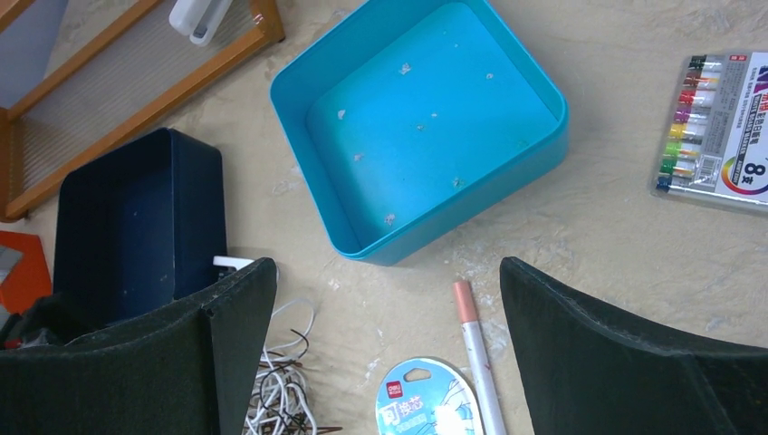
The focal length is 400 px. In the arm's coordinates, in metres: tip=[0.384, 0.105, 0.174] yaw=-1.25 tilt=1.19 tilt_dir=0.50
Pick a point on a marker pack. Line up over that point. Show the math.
Marker pack: at (710, 167)
Going straight down, the gripper lands at: (478, 294)
Gap right in the image ≈ 0.151 m
Gap up in the image ≈ 0.071 m
Image right, in the arm's axes = (cos(yaw), sin(yaw)) = (cos(-1.25), sin(-1.25)) = (0.315, -0.949)
Image up, in the arm's axes = (-sin(yaw), cos(yaw)) = (0.949, 0.315)
Move = gap right × image right + gap up × image up = 0.151 × (0.315, -0.949) + 0.071 × (0.949, 0.315) = (0.115, -0.121) m
Goal = tip + move = (0.384, 0.105) + (0.115, -0.121) = (0.499, -0.016) m
Distance to move = √(0.115² + (-0.121)²) = 0.167 m
Already lined up (within 0.02 m)? 0.167 ≥ 0.02, so no
